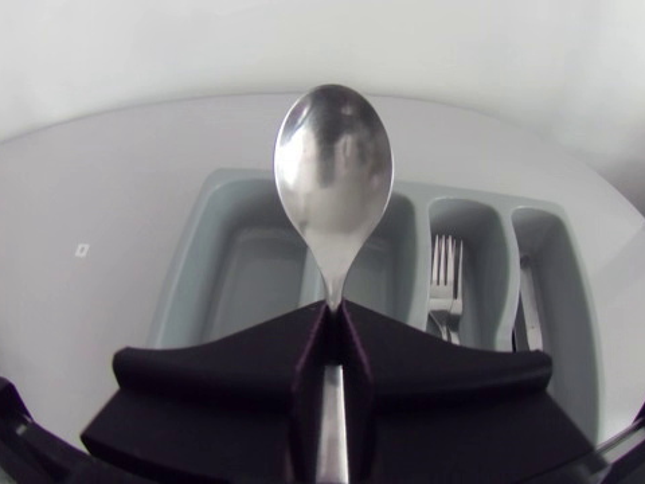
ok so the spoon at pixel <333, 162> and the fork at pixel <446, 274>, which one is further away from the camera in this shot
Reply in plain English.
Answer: Between the spoon at pixel <333, 162> and the fork at pixel <446, 274>, the more distant from the lens is the fork.
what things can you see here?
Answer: a spoon held in a dark gripper, a cutlery tray with forks and what looks like a knife in it, and a pale table.
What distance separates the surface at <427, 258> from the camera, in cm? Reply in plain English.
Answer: The surface at <427, 258> lies at roughly 17.9 cm from the camera.
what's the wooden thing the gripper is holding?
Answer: it's shiny metal, not wood
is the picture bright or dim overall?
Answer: bright, with a pale background
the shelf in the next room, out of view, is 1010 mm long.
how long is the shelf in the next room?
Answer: 1010 mm
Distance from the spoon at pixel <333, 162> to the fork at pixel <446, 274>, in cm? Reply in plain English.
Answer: The vector from the fork at pixel <446, 274> to the spoon at pixel <333, 162> has a length of 15.8 cm.
